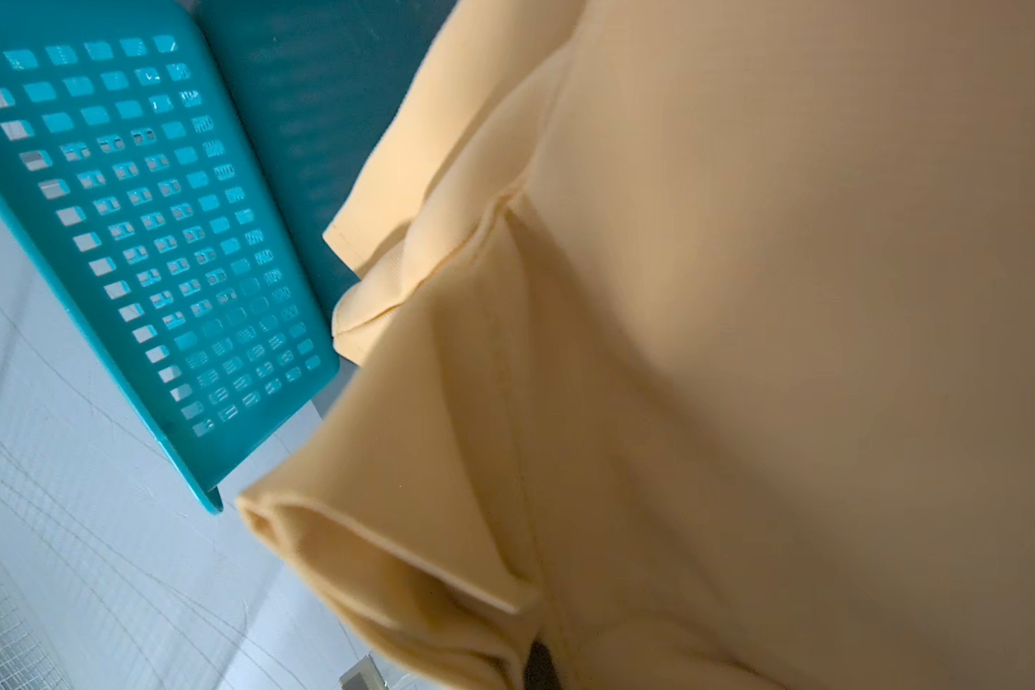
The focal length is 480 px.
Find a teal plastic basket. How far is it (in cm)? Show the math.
Pixel: (66, 82)
Edge pixels: (26, 249), (232, 107)
Apparent size = √((232 - 26)² + (249 - 107)²) = 250 px
Real size ≈ 10.9 cm
Depth = focal length × real size / apparent size = 480 × 10.9 / 250 = 20.9 cm
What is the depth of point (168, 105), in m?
0.223
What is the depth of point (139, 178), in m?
0.218
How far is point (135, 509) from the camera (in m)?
0.536
